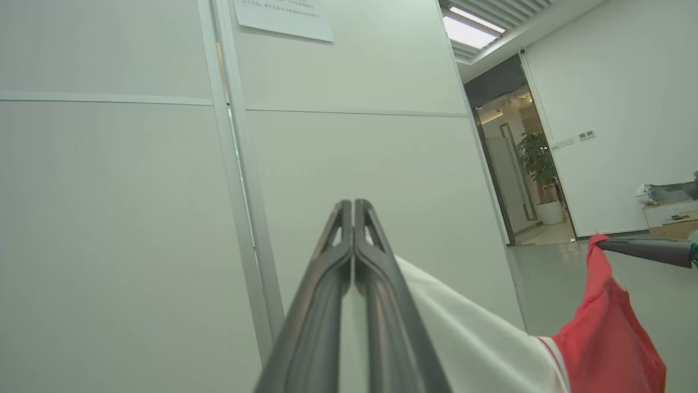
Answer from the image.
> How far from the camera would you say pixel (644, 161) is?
3.107 metres
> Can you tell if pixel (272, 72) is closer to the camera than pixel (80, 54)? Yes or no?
No
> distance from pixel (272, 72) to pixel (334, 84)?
0.191 metres
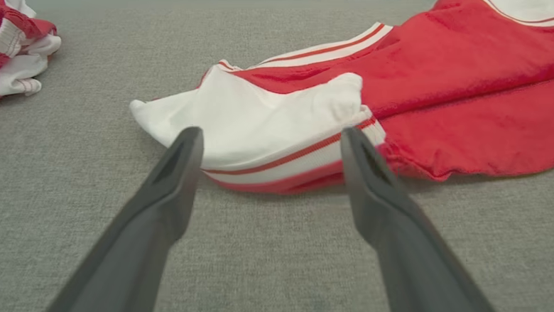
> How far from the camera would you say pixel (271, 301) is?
0.163 metres
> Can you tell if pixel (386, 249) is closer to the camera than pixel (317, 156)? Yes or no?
Yes
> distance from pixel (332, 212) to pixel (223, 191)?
0.060 metres
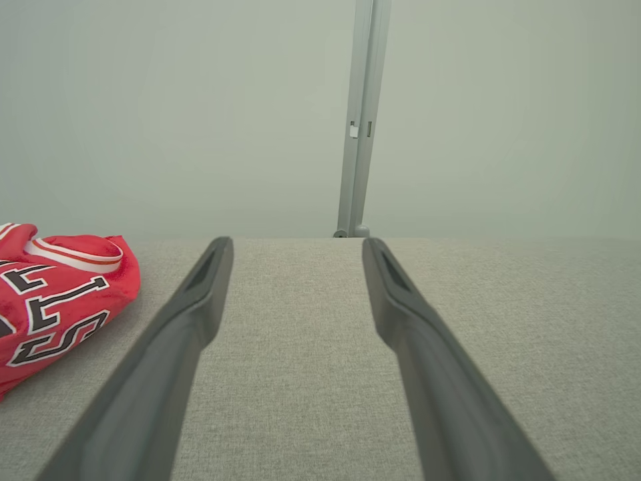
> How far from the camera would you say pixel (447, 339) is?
0.075 metres
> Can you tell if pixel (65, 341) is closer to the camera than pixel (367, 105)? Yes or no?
Yes
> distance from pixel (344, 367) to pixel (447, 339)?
0.219 metres
